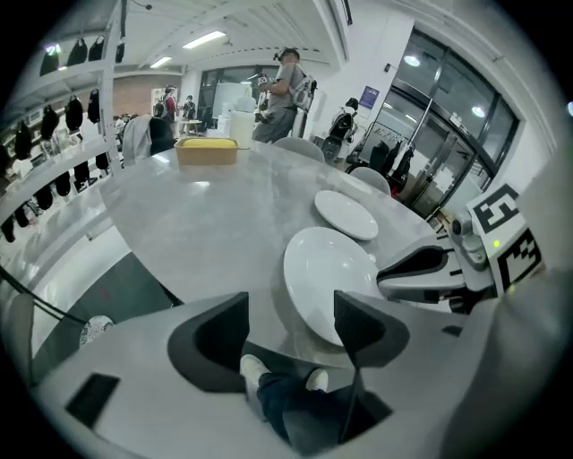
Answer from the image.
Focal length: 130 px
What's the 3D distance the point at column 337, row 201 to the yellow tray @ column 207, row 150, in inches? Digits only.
13.3
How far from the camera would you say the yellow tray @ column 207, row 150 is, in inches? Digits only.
10.6
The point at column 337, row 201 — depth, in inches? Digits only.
12.1
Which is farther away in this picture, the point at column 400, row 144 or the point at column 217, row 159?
point at column 400, row 144
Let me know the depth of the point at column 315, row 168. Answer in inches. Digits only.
19.6
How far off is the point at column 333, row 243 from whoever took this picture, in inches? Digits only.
7.9
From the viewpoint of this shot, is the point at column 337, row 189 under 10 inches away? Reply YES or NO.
NO.
